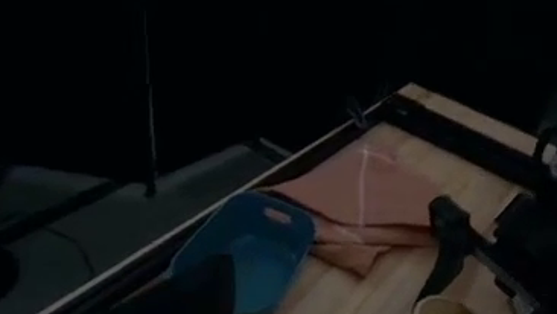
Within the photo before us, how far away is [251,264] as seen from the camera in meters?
0.552

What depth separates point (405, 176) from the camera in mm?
680

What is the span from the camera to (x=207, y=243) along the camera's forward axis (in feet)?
1.723

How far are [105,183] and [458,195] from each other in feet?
5.008

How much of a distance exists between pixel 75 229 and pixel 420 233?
1.438 meters

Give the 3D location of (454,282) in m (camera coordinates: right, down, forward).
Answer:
(0.208, 0.148, 0.553)

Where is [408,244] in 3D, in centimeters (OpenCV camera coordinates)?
(16.1, 10.8, 58.9)

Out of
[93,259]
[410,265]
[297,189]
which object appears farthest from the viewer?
[93,259]

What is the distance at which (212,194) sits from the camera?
6.425 feet

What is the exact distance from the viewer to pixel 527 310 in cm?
49.9

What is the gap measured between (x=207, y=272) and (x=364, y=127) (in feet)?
2.421

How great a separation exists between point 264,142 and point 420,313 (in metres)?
1.916

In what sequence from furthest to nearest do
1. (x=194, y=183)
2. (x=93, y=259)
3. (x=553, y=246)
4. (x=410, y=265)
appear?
(x=194, y=183) > (x=93, y=259) > (x=410, y=265) > (x=553, y=246)

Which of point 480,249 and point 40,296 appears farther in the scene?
point 40,296

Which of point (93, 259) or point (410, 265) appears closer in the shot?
point (410, 265)

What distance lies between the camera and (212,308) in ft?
0.303

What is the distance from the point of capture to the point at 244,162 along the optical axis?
84.74 inches

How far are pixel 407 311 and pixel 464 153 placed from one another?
1.203 ft

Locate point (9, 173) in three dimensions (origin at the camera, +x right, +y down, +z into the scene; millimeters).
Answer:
(-971, 64, 1935)

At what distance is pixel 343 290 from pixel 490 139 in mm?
458

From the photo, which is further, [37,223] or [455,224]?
[37,223]

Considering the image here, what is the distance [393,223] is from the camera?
0.592 metres

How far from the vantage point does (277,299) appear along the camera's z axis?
464 millimetres
